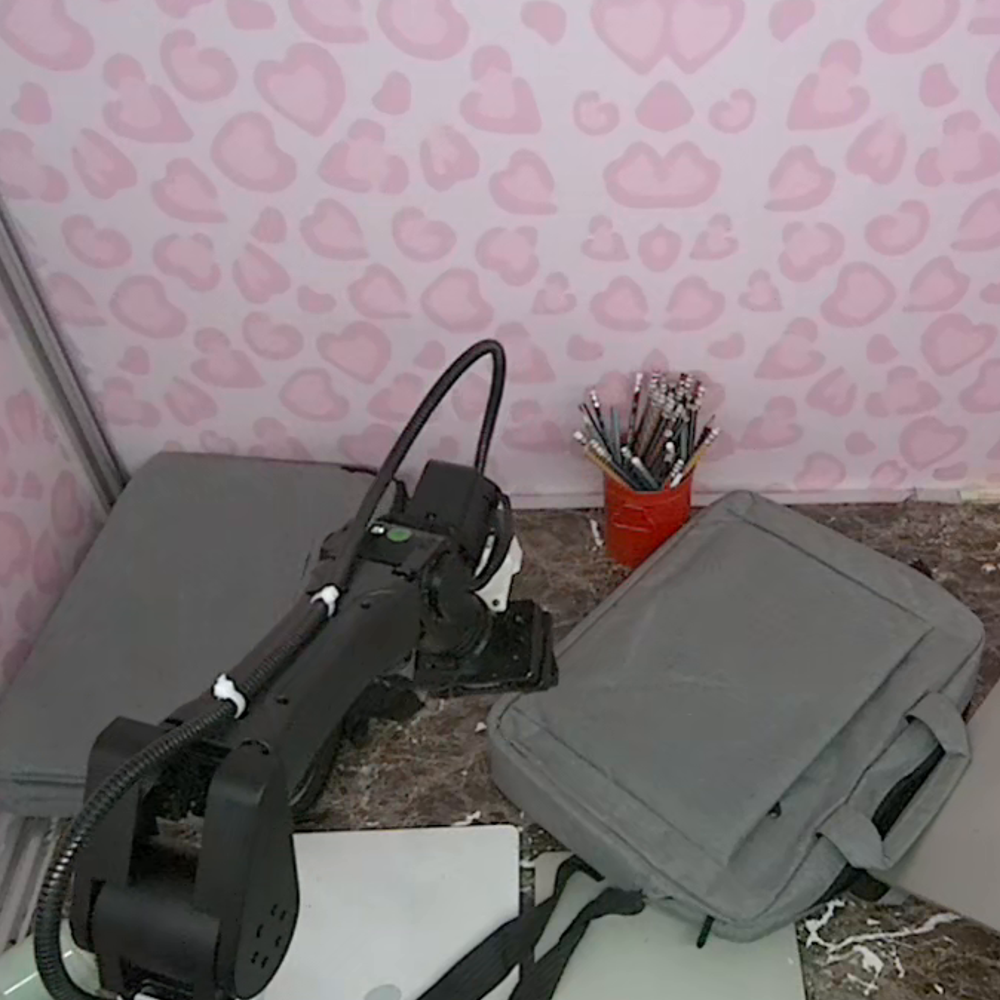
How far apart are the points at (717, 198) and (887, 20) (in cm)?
19.7
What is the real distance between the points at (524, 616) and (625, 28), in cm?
48.1
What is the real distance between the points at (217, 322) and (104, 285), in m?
0.11
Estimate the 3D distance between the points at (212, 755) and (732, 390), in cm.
76.9
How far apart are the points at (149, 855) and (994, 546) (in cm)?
92.4
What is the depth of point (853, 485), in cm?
126.6
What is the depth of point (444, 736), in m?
1.05
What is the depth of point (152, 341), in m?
1.11
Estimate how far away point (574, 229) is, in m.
1.03
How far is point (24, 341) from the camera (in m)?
1.07
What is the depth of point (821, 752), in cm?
95.2
